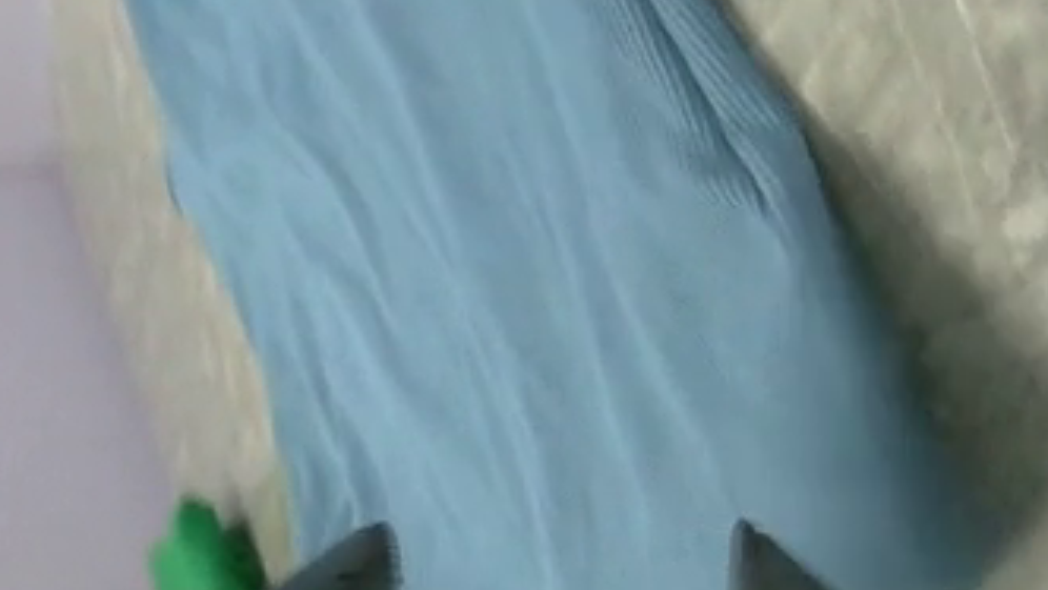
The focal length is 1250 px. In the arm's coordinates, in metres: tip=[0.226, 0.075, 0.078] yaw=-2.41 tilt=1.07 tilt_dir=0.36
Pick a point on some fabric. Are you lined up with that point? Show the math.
Fabric: at (497, 187)
Going straight down, the gripper lands at: (998, 397)
Offset right in the image ≈ -0.158 m
Offset up in the image ≈ -0.020 m, after correcting for the viewing angle (in raw pixels, the point is above the landing spot)
Image right, in the arm's axes = (cos(yaw), sin(yaw)) = (cos(-2.41), sin(-2.41)) = (-0.744, -0.668)
Image up, in the arm's axes = (-sin(yaw), cos(yaw)) = (0.668, -0.744)
Move = offset right · image right + offset up · image up = -0.158 · (-0.744, -0.668) + (-0.020) · (0.668, -0.744) = (0.104, 0.120) m
New position = tip + move = (0.226, 0.075) + (0.104, 0.120) = (0.330, 0.195) m
Distance to move = √(0.104² + 0.120²) = 0.159 m
Lined up (within 0.02 m)? 0.159 ≥ 0.02, so no
